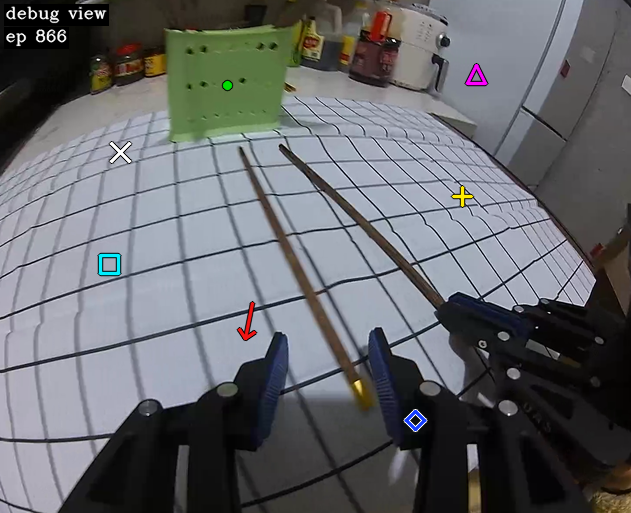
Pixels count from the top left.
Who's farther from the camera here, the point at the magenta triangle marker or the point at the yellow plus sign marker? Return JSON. {"answer": "point at the magenta triangle marker"}
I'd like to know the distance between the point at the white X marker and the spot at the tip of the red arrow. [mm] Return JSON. {"answer_mm": 273}
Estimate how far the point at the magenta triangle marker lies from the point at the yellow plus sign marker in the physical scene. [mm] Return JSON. {"answer_mm": 671}
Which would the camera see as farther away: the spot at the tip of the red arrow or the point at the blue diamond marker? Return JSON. {"answer": "spot at the tip of the red arrow"}
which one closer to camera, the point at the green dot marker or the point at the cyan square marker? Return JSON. {"answer": "point at the cyan square marker"}
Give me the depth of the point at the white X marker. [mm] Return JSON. {"answer_mm": 235}
